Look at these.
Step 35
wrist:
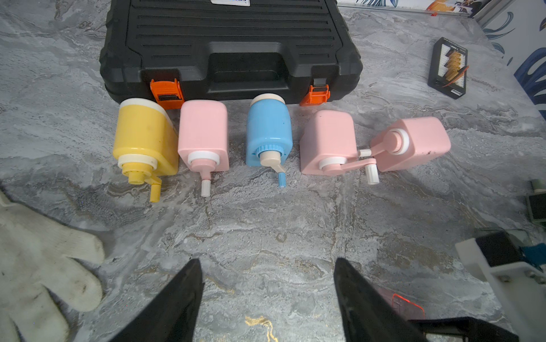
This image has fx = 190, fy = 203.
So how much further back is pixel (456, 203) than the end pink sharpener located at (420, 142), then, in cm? 6.9 cm.
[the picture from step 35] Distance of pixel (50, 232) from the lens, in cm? 21.7 cm.
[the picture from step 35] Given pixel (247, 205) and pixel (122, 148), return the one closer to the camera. Pixel (122, 148).
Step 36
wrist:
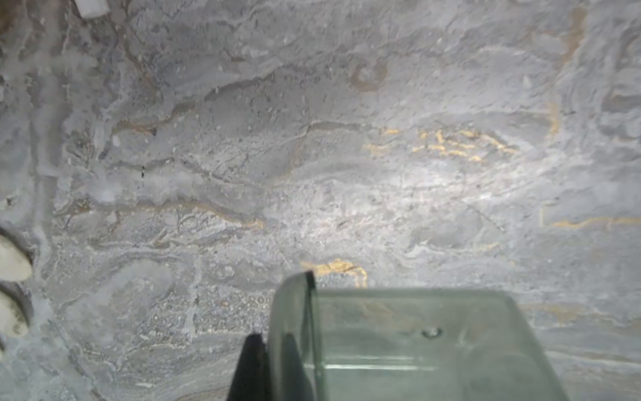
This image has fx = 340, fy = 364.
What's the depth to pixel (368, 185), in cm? 16.4 cm.
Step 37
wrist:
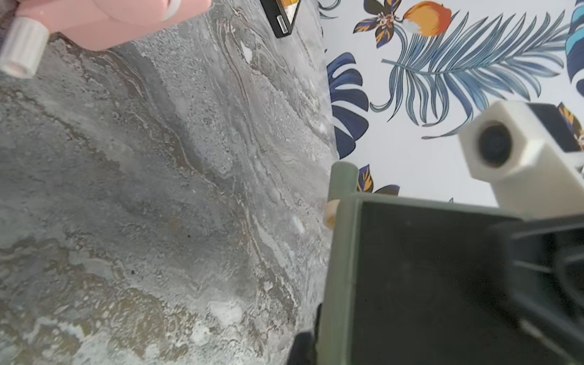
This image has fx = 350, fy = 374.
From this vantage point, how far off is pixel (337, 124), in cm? 68.7 cm.
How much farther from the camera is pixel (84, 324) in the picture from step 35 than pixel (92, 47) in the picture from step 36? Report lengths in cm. 6.3 cm.
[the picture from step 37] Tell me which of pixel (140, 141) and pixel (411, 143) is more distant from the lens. Pixel (411, 143).
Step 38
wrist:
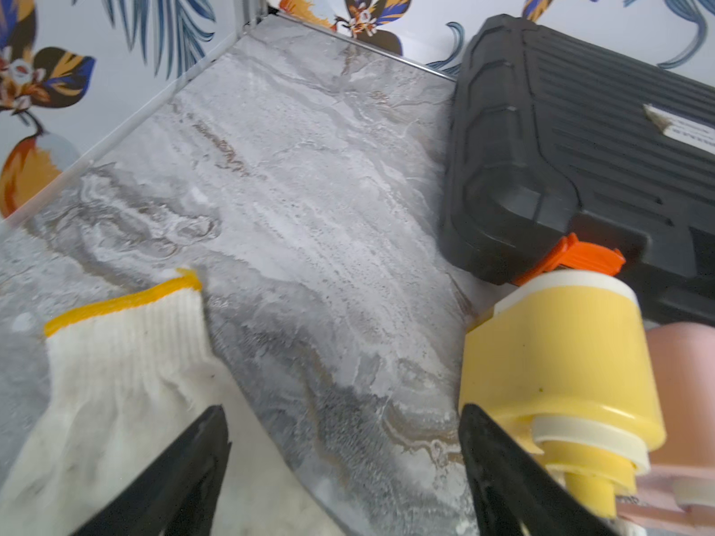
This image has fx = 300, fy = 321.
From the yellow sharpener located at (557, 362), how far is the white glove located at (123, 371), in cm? 19.4 cm.
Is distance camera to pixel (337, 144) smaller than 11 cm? No.
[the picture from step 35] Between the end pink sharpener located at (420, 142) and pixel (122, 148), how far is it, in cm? 35.1 cm.
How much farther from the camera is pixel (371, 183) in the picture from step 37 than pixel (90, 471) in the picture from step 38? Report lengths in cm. 52.4 cm.
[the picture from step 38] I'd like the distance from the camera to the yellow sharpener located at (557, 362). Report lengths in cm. 12.4 cm.
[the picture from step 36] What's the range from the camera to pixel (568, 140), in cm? 15.5 cm.
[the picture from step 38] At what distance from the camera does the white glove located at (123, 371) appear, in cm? 14.2 cm.
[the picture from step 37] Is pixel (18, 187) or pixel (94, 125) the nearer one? Pixel (18, 187).
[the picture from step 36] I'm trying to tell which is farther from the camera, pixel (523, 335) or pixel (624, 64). Pixel (523, 335).
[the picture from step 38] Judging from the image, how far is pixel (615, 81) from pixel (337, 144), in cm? 25.6 cm.
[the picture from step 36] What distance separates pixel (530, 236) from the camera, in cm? 17.4 cm.
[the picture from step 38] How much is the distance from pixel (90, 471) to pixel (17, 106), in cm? 21.4 cm.
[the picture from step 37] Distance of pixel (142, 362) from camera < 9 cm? No.
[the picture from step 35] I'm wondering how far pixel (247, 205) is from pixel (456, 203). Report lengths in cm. 34.9 cm.
